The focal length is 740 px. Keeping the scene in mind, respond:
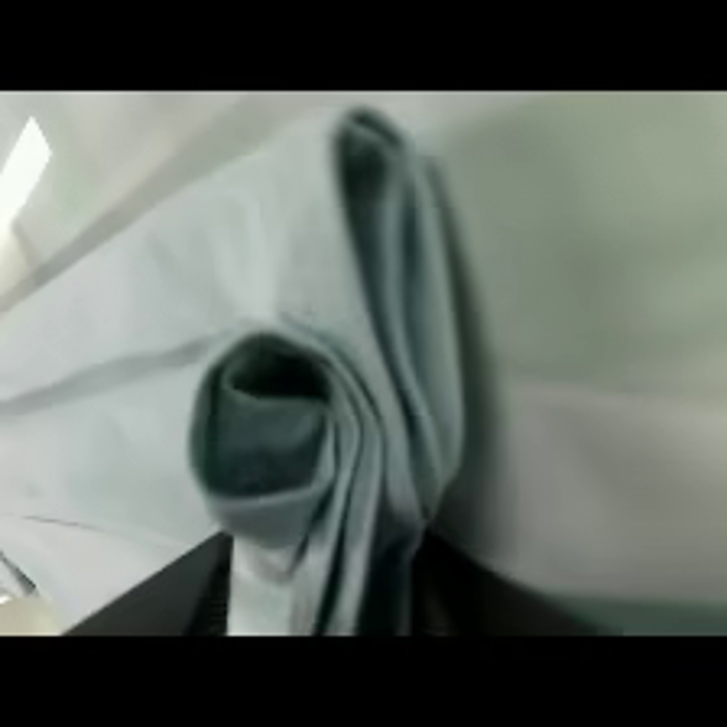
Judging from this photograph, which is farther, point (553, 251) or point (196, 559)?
point (196, 559)

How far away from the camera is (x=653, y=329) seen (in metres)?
0.110

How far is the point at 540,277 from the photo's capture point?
11.9cm

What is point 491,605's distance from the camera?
0.469ft

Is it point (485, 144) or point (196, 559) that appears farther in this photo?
point (196, 559)

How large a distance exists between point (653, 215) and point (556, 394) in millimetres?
35

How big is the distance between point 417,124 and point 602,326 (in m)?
0.045

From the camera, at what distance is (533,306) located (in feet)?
0.402

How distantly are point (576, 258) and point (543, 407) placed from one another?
0.093 feet

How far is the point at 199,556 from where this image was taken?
0.170m

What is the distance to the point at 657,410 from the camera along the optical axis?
11.5cm

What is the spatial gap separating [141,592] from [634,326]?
0.337 feet

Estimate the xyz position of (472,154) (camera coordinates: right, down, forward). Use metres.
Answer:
(0.025, -0.040, 0.118)

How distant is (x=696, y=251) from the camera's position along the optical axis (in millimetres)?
100

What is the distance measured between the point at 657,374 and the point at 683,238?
0.022 m

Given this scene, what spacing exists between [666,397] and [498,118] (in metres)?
0.049

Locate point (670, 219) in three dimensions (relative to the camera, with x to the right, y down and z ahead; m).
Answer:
(0.048, -0.025, 0.101)

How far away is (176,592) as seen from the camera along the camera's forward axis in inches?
5.84

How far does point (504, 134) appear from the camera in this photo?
0.113m

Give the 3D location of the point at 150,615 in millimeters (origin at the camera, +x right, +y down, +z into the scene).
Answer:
(-30, 39, 137)
